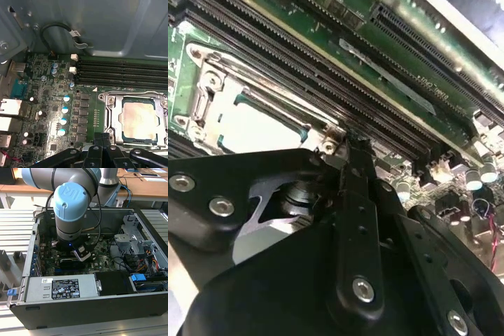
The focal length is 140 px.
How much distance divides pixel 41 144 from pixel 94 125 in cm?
6.7

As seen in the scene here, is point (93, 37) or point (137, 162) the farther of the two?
point (93, 37)

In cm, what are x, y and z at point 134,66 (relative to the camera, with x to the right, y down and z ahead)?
(7.3, -2.5, 19.5)

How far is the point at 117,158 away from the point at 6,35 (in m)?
0.14

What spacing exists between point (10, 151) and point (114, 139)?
0.386 feet

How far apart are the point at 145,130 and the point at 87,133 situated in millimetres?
70

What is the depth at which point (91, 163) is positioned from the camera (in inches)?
3.54

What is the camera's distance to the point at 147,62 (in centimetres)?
19.9

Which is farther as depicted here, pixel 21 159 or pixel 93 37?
pixel 93 37

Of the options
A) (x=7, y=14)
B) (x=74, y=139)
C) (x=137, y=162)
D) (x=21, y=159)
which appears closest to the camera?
(x=137, y=162)

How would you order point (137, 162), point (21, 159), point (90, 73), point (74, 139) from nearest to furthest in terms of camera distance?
point (137, 162), point (21, 159), point (74, 139), point (90, 73)

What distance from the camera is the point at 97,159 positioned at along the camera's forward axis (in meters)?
0.09

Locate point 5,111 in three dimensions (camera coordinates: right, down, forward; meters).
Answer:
(-0.084, 0.030, 0.153)

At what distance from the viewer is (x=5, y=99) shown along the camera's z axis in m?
0.16

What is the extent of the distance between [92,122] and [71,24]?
12.0cm

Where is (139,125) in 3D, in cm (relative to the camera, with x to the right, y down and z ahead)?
(6.7, 5.0, 16.1)

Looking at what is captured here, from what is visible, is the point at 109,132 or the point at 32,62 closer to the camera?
the point at 109,132

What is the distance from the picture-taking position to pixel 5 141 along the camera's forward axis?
0.508ft

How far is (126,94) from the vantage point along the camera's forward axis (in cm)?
18.0

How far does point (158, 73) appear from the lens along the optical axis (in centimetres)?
19.0

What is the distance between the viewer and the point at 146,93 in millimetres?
182

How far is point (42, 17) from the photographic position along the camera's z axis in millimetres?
153

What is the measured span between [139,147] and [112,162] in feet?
0.26
